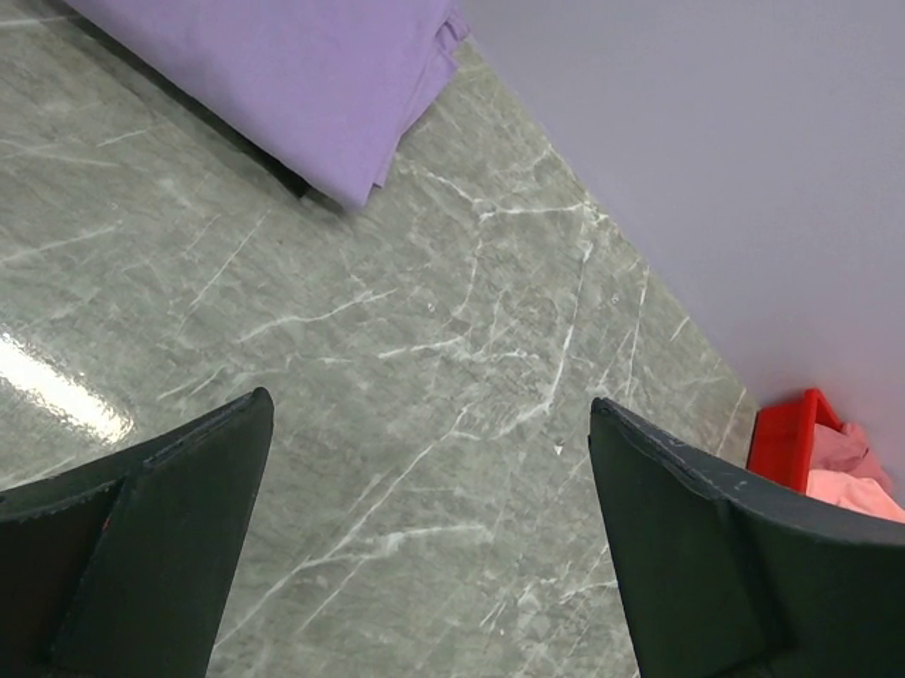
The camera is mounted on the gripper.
**Question:** Looking at the image, is the cloth at 321,81 situated on the gripper's left or right?
**Answer:** left

**Question:** How much further along its pointing direction must the tool tip go to reach the level of the cloth at 321,81? Report lengths in centimetres. Just the number.
**Answer:** 27.9

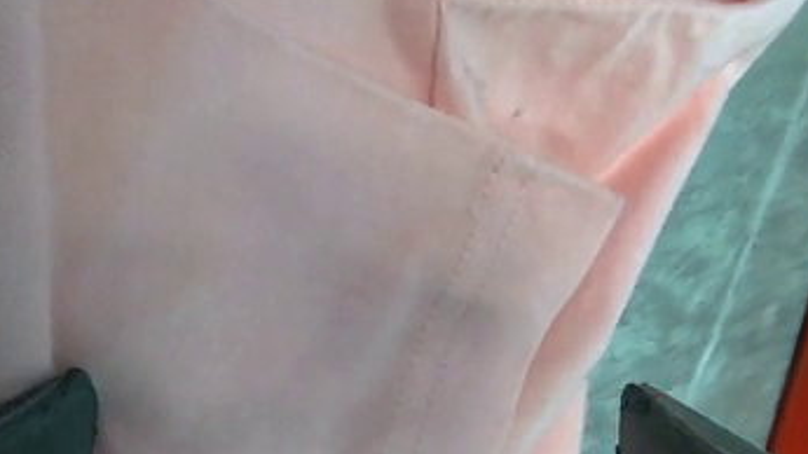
**Question:** Looking at the image, is the fabric at 268,76 situated on the gripper's left or right?
**Answer:** left

**Question:** How much further along its pointing direction must the tool tip go to reach the level of the fabric at 268,76? Report lengths in centimetres. Just the number.
**Answer:** 4.3

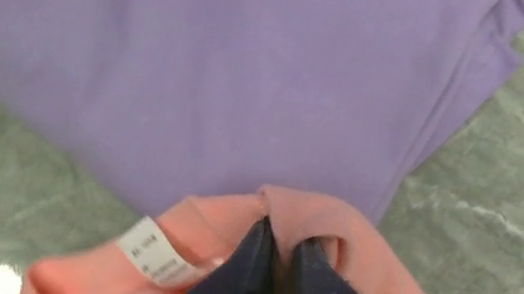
**Question:** Looking at the image, is the cloth at 216,30 situated on the gripper's left or right?
**Answer:** left

**Question:** How much further along its pointing direction must the tool tip go to reach the level of the cloth at 216,30? Report lengths in centimetres. Just the number.
**Answer:** 10.6

